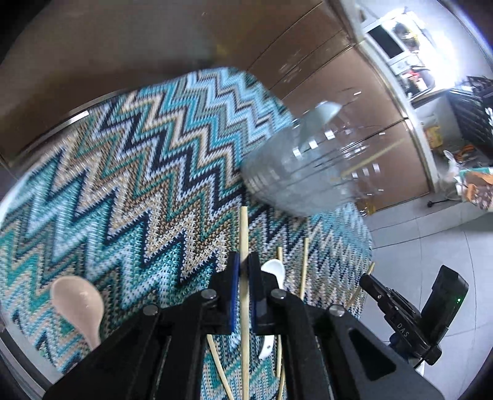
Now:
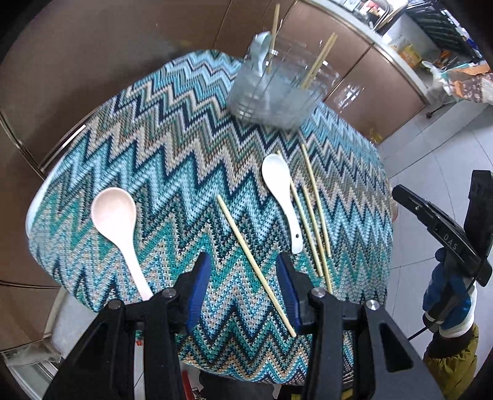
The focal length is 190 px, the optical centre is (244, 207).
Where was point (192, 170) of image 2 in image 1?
[176, 262]
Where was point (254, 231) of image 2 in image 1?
[228, 339]
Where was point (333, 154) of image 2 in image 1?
[332, 248]
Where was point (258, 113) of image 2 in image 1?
[274, 195]
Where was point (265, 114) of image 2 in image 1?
[281, 198]
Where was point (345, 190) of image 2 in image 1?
[329, 291]
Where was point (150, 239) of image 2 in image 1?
hidden
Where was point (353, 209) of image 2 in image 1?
hidden
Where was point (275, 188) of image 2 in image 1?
hidden
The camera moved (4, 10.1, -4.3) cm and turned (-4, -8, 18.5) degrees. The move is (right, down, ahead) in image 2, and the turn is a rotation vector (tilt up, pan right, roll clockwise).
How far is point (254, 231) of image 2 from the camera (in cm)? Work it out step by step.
In image 1: (228, 339)
Lens distortion: too large to triangulate
Depth ≈ 22.1 cm
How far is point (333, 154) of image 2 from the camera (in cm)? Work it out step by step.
In image 1: (332, 248)
Lens distortion: too large to triangulate
Depth ≈ 34.3 cm
